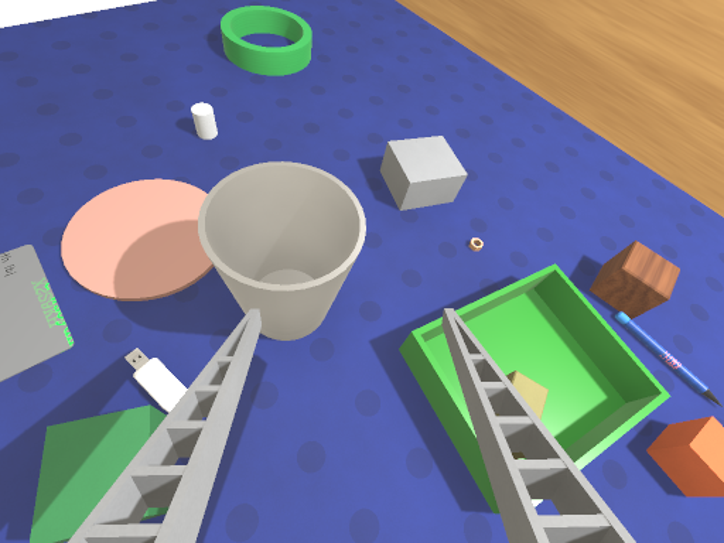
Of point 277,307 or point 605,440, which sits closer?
point 277,307

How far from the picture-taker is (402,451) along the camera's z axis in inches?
8.36

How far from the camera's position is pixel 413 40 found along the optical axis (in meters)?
0.473

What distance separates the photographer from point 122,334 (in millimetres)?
221

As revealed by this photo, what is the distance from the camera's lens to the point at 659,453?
229 mm

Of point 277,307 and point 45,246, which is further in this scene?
point 45,246

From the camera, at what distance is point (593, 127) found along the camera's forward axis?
1.683ft

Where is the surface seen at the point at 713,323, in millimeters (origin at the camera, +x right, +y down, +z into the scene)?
(293, 43, 303)

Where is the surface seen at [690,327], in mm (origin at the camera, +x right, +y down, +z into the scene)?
(269, 46, 296)

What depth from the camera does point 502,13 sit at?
0.521 metres

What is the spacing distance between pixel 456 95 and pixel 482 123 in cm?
5.2

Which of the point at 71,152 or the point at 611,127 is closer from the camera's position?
the point at 71,152

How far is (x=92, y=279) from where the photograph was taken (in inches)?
9.15

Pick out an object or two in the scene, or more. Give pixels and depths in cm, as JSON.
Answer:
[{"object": "nut", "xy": [478, 242], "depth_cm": 30.3}, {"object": "tray", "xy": [550, 355], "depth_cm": 25.8}, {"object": "block", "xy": [86, 468], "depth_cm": 15.8}, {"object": "cup", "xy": [283, 242], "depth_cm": 23.7}, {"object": "plug", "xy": [156, 379], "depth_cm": 20.2}, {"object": "coaster", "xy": [137, 241], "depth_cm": 25.2}]

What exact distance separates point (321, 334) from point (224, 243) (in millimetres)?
88

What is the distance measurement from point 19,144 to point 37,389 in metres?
0.205

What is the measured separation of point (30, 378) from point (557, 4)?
2.143ft

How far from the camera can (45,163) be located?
0.278 meters
